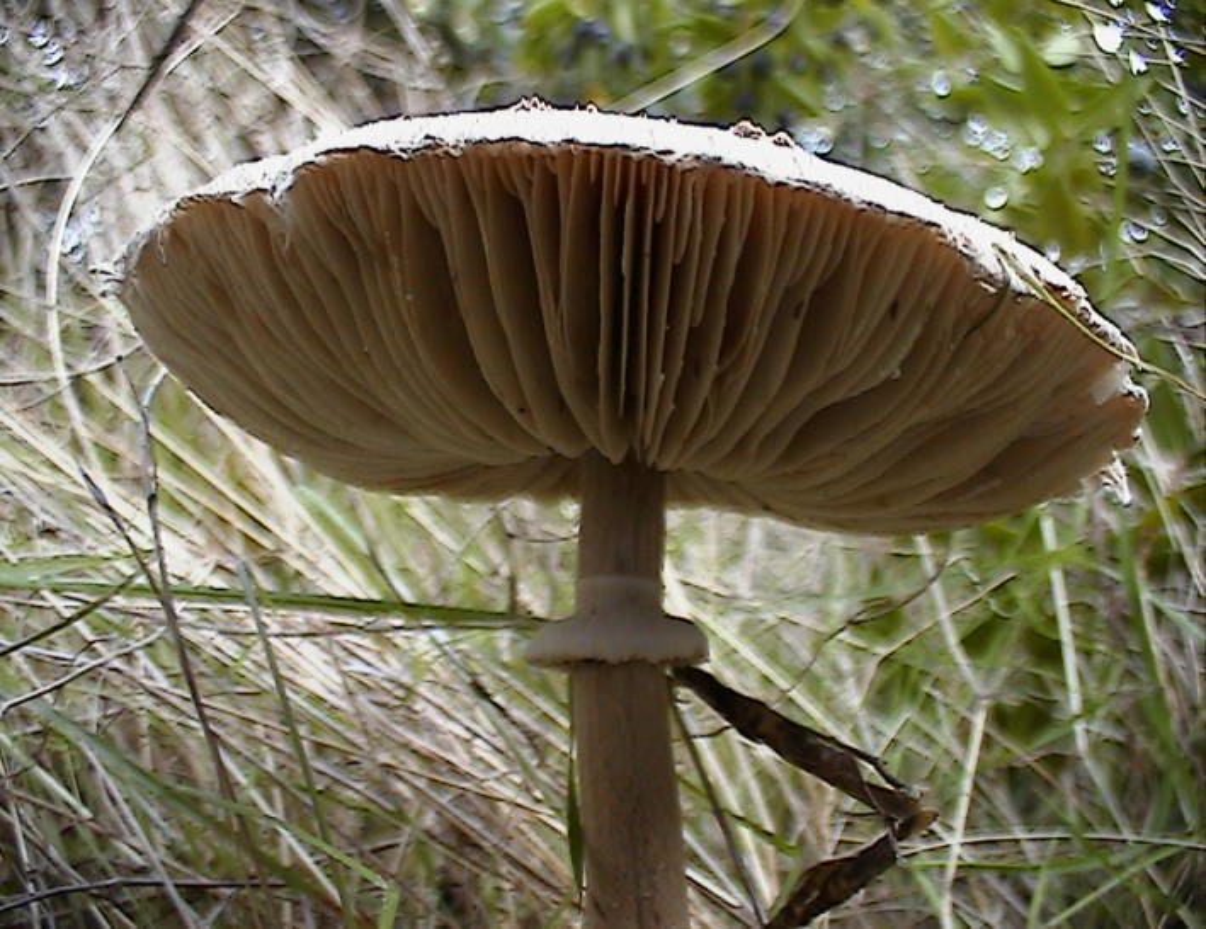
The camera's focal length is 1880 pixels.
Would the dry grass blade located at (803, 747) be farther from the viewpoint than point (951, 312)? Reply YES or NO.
YES.
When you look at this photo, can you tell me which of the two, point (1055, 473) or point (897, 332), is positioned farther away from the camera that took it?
Point (1055, 473).
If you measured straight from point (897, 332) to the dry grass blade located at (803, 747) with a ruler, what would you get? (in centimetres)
7.3 centimetres.
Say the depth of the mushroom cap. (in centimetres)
23.7 centimetres.
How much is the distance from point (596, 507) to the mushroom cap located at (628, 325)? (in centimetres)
4.8 centimetres.
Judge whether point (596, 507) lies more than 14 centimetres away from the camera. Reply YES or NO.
YES.
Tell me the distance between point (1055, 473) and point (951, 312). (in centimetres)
5.5 centimetres.
